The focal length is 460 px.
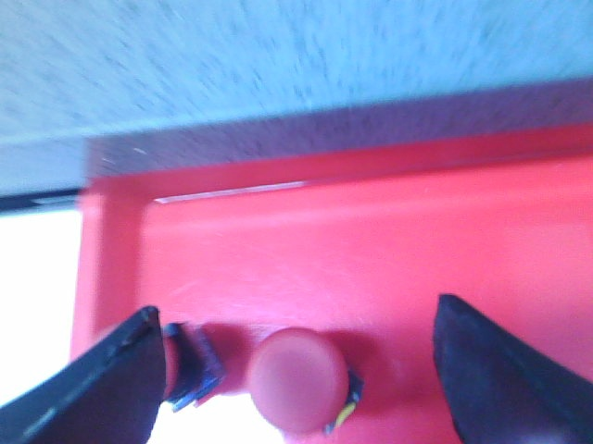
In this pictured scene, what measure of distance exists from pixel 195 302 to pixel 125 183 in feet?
0.251

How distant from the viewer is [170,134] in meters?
0.192

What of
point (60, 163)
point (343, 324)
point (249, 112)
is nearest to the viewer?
point (249, 112)

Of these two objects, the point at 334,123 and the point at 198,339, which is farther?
the point at 198,339

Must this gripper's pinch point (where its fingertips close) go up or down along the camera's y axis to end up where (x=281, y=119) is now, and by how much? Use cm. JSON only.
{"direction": "up", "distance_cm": 6.9}

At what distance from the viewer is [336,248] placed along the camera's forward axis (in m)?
0.253

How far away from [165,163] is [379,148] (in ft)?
0.342

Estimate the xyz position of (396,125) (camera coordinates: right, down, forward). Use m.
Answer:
(0.044, -0.037, 0.196)

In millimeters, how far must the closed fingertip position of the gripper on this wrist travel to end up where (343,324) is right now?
129

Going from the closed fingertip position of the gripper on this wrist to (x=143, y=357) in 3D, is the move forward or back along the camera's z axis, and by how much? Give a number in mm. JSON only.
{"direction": "back", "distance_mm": 19}

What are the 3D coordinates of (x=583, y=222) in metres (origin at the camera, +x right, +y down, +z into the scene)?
(0.149, 0.006, 0.238)

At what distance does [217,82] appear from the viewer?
0.186 meters

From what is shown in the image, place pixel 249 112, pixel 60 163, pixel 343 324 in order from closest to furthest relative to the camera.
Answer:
pixel 249 112 < pixel 60 163 < pixel 343 324

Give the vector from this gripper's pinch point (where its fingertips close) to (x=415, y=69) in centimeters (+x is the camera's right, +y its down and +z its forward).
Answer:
(4.3, -8.6, 5.7)

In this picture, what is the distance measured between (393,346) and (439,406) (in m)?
0.034

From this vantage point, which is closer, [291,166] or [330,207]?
[291,166]

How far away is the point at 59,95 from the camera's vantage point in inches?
7.70

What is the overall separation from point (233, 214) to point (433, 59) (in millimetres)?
142

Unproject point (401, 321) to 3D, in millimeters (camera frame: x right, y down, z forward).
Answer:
(56, 57, 237)

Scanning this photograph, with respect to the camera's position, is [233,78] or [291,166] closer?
[233,78]

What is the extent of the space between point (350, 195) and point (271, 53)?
0.102m

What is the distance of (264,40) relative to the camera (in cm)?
18.8

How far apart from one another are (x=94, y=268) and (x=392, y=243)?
16.0cm

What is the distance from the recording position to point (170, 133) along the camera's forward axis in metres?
0.191

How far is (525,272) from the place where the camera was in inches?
9.24

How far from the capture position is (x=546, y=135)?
217 mm

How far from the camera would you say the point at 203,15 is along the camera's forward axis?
0.645ft
